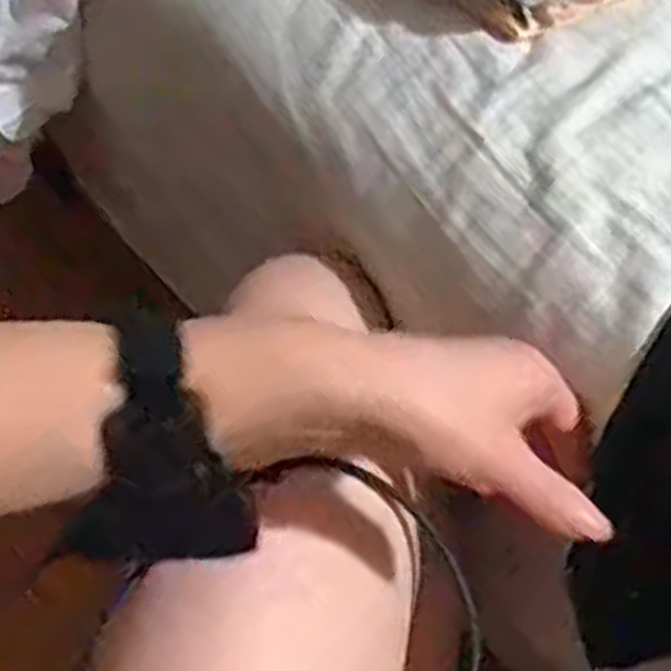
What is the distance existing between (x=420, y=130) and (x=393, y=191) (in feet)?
0.11

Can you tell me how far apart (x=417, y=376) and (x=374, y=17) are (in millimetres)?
246

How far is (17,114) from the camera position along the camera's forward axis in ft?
2.45

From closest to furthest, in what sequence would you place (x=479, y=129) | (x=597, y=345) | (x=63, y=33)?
(x=597, y=345), (x=479, y=129), (x=63, y=33)

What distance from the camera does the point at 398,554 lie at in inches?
19.76

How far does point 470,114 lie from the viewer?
1.624ft

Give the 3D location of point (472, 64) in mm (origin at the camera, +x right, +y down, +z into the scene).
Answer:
(72, -141, 520)

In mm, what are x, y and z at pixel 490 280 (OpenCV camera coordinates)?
(73, -26, 478)

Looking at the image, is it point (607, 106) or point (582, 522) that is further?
point (607, 106)

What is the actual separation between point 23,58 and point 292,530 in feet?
1.37

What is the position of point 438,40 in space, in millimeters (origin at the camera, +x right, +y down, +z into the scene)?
(55, -157, 530)

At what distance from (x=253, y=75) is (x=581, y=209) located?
0.22 meters

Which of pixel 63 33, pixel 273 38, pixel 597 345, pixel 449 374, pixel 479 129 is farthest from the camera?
pixel 63 33

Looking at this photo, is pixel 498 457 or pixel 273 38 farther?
pixel 273 38

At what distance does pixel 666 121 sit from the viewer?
46.9 centimetres

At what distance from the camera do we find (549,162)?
46.9 cm

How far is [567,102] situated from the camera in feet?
1.58

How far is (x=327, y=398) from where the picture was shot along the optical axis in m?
0.37

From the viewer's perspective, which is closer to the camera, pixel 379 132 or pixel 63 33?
pixel 379 132

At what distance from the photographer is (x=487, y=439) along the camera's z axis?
398mm

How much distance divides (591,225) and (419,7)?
0.17 meters

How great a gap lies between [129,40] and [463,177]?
1.001ft

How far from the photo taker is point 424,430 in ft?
1.26
